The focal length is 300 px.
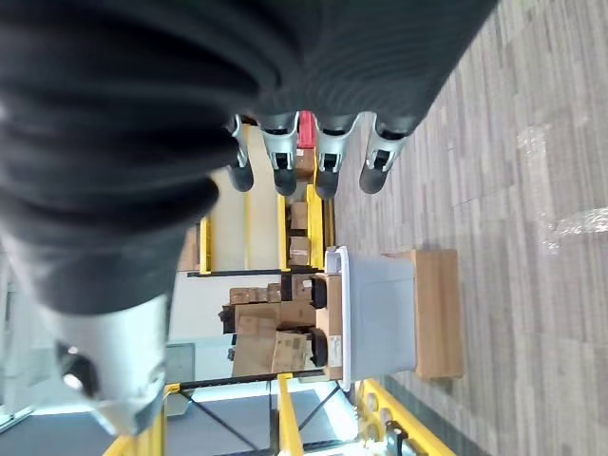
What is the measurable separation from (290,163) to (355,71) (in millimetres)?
78

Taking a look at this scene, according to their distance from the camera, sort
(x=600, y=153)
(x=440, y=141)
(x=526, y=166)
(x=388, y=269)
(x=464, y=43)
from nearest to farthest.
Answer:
(x=464, y=43) < (x=600, y=153) < (x=526, y=166) < (x=388, y=269) < (x=440, y=141)

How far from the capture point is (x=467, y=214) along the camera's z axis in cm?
133.1

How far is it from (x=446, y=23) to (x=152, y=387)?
116 millimetres

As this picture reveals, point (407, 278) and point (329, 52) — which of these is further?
point (407, 278)

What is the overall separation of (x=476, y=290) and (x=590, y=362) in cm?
47.4

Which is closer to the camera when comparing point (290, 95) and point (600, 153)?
point (290, 95)

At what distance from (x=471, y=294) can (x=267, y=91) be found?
1496 mm

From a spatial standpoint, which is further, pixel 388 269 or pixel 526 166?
pixel 388 269

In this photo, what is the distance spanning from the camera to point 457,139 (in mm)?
1391

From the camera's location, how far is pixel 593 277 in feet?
2.731

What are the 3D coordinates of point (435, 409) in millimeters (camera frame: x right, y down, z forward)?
(771, 870, 1574)

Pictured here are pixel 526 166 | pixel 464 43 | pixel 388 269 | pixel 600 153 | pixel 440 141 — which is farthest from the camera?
pixel 440 141

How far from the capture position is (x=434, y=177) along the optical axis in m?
1.573

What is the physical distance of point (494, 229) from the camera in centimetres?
118.5

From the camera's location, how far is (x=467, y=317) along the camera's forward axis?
1333mm

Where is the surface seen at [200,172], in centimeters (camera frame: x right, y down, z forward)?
(-2.0, -1.6, 6.9)

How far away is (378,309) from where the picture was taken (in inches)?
50.40

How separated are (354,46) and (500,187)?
1.357 m

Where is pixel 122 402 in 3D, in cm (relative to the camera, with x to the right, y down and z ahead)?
(-4.4, 4.2, 8.1)

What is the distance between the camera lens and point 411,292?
1.308m

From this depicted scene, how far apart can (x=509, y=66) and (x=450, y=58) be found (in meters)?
1.415

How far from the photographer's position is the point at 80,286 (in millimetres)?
64
